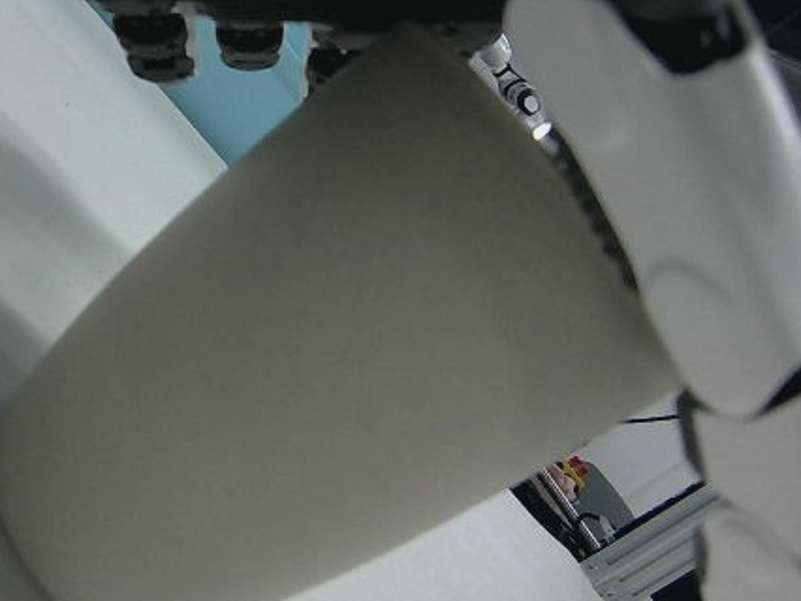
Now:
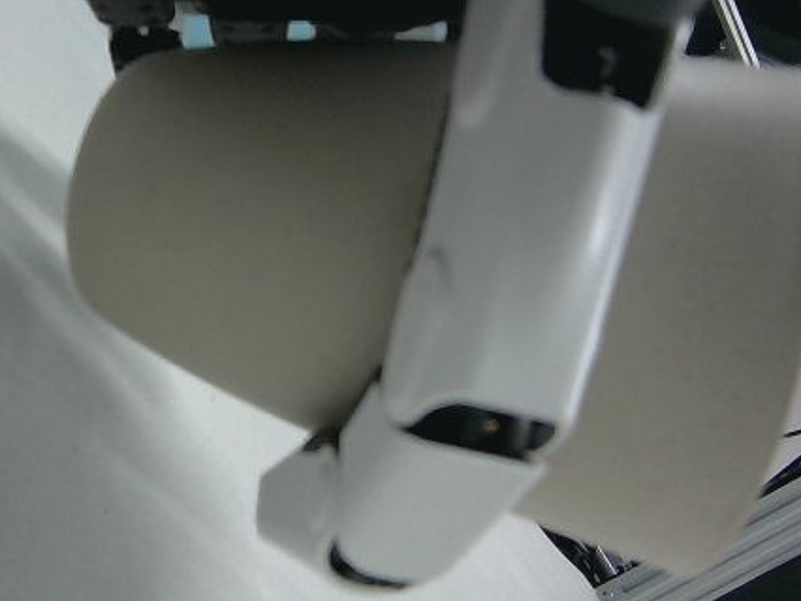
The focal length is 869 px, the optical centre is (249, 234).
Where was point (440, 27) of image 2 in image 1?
hidden
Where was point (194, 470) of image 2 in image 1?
hidden
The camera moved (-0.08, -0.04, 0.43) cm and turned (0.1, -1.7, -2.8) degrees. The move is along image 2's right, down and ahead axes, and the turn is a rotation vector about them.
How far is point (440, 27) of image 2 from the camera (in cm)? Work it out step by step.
Match in image 1: hidden, so can't triangulate
Depth by eye ≈ 22.6 cm
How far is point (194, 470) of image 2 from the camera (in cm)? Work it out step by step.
Match in image 1: hidden, so can't triangulate
Depth by eye ≈ 22.0 cm
